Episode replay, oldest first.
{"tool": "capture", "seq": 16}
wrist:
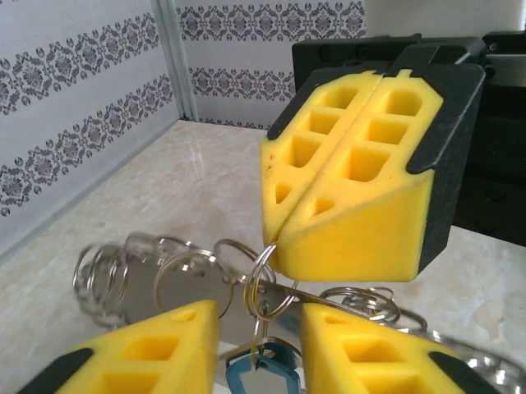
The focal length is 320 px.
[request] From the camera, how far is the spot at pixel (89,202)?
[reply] about 576 millimetres
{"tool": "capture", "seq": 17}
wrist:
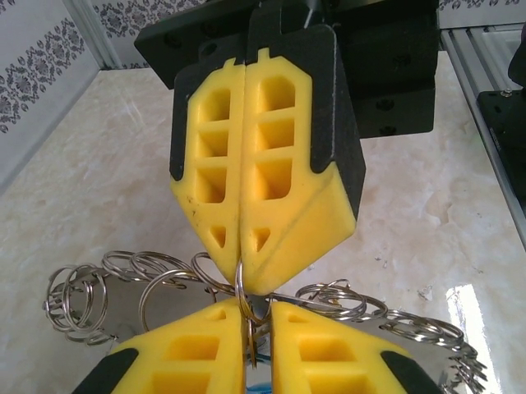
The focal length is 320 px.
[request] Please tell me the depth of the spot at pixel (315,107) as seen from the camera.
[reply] about 80 millimetres
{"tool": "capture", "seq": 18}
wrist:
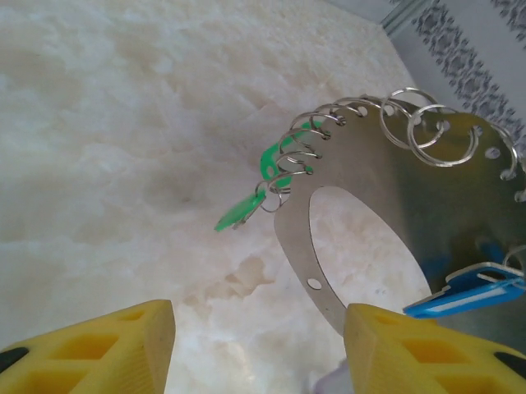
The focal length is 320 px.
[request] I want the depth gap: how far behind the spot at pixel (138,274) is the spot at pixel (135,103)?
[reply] about 55 millimetres
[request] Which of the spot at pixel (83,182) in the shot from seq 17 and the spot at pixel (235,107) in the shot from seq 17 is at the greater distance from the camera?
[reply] the spot at pixel (83,182) in the shot from seq 17
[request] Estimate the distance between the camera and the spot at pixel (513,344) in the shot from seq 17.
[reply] about 278 millimetres
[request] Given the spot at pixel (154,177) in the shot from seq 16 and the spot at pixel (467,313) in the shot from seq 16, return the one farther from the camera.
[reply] the spot at pixel (154,177) in the shot from seq 16
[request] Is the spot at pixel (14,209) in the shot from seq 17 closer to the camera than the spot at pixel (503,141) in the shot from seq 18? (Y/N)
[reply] N
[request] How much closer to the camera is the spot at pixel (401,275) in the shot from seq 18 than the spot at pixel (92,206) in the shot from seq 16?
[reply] 197 millimetres
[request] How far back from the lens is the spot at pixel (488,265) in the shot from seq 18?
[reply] about 125 millimetres
